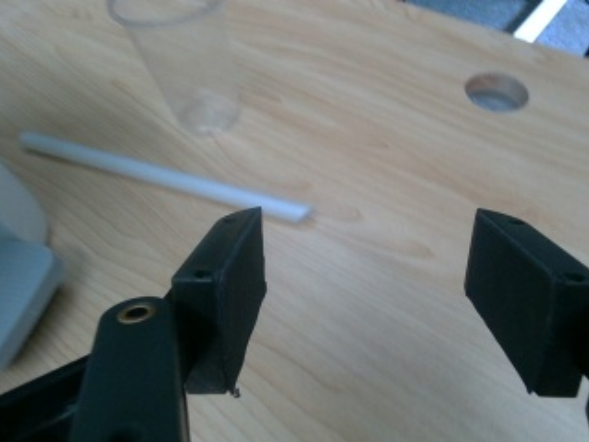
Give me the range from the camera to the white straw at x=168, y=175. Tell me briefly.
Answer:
Seen from the camera, the white straw at x=168, y=175 lies at a depth of 0.289 meters.
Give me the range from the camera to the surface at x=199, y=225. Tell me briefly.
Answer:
Seen from the camera, the surface at x=199, y=225 lies at a depth of 0.264 meters.
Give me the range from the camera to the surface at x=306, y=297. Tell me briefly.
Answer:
Seen from the camera, the surface at x=306, y=297 lies at a depth of 0.228 meters.
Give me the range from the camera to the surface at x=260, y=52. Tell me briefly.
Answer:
Seen from the camera, the surface at x=260, y=52 lies at a depth of 0.369 meters.
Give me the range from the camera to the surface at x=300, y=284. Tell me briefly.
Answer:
Seen from the camera, the surface at x=300, y=284 lies at a depth of 0.233 meters.
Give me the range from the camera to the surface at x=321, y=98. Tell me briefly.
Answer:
Seen from the camera, the surface at x=321, y=98 lies at a depth of 0.323 meters.
